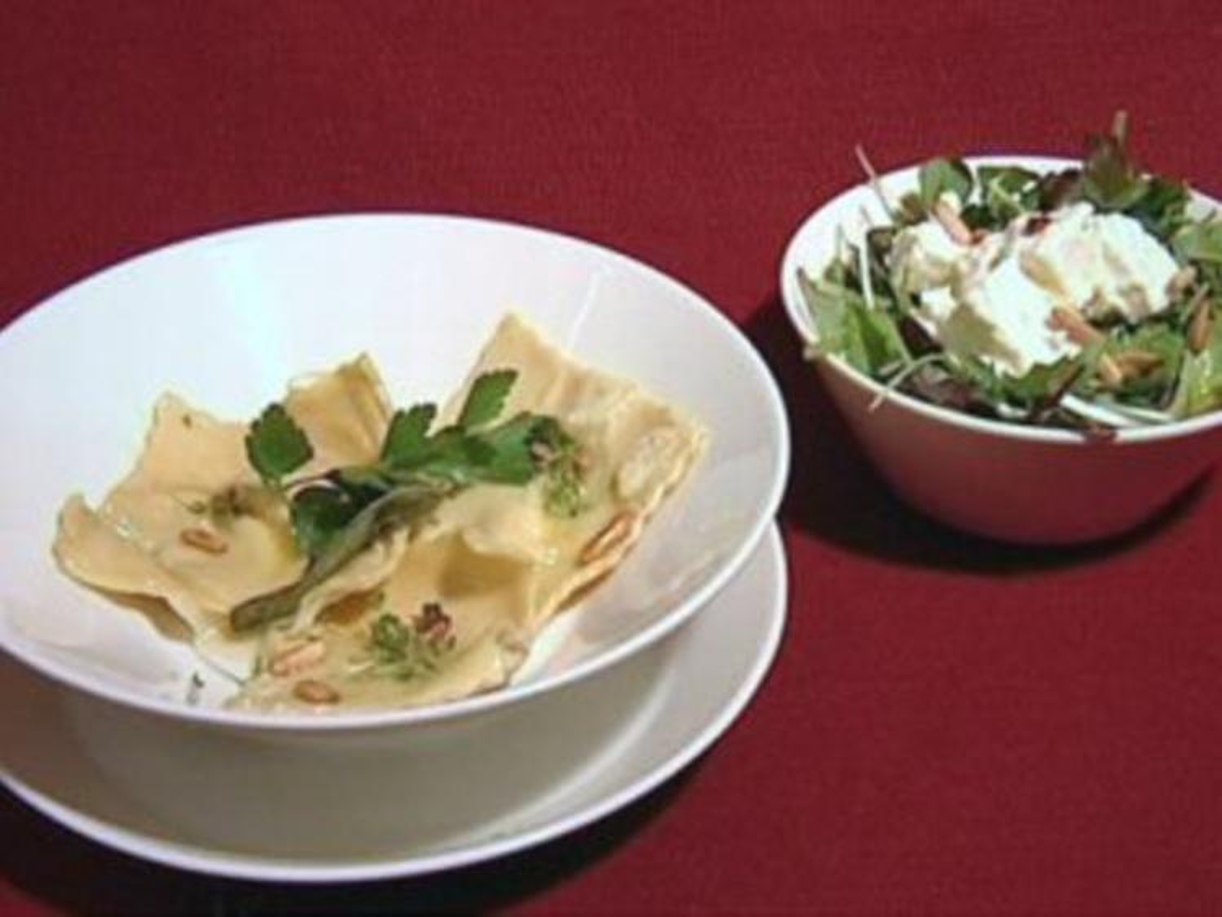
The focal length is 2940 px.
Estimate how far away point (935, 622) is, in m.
0.921
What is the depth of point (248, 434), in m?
0.904
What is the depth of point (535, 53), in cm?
108.7
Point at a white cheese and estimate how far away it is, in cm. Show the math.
Position in the image: (1031, 283)
Edges: (904, 289), (1175, 266)
Apparent size = sqrt((1175 - 904)**2 + (289 - 266)**2) = 272 px
Physical size ~ 8.5 cm
Depth = focal length * physical size / apparent size = 2940 * 8.5 / 272 = 91.9 cm
